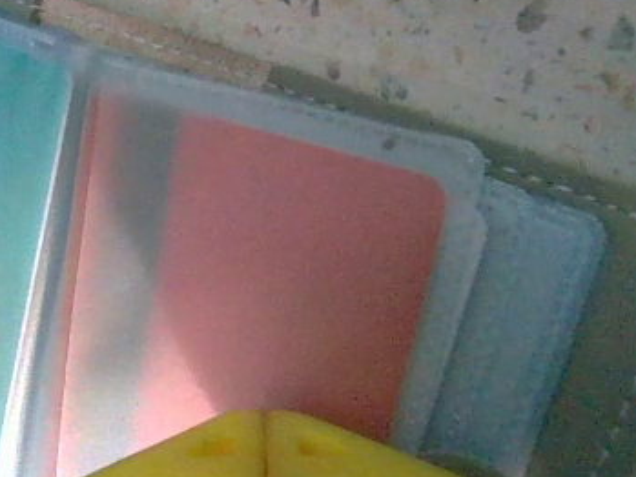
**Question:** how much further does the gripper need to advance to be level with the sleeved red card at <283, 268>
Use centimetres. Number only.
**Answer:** 1.3

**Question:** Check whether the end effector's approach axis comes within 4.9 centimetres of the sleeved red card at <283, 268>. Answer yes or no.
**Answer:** Yes.

